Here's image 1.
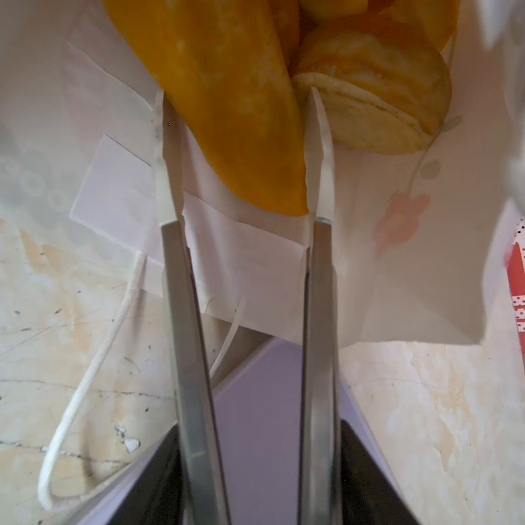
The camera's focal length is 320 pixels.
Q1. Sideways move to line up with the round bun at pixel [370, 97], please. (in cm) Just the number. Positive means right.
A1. 4.9

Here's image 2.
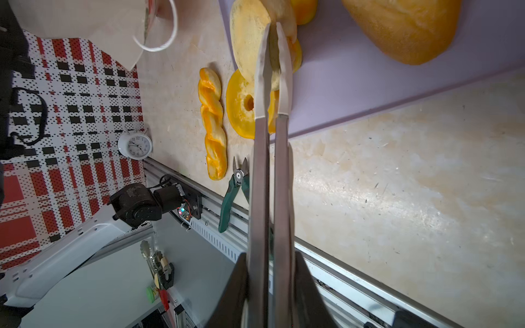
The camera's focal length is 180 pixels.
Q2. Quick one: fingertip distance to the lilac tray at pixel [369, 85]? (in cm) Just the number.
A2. 19.1

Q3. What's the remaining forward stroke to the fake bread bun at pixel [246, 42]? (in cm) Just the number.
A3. 12.1

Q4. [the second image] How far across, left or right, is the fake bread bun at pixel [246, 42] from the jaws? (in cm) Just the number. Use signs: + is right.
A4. -1.4

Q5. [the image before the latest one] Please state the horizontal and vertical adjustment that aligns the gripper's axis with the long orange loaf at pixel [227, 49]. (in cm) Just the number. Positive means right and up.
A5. -0.9, 10.1

